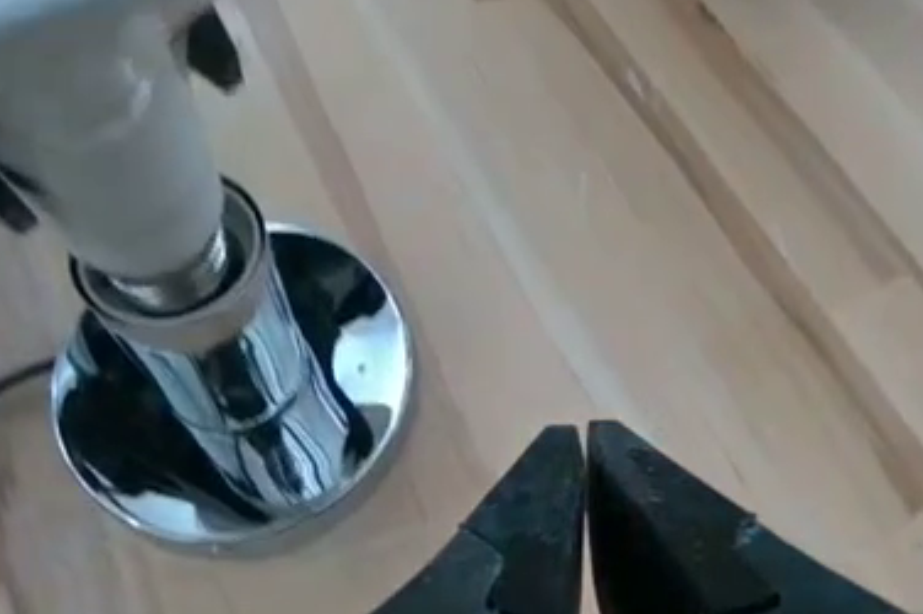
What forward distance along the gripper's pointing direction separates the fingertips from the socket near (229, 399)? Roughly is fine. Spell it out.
ten centimetres
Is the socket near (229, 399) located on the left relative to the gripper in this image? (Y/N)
Y
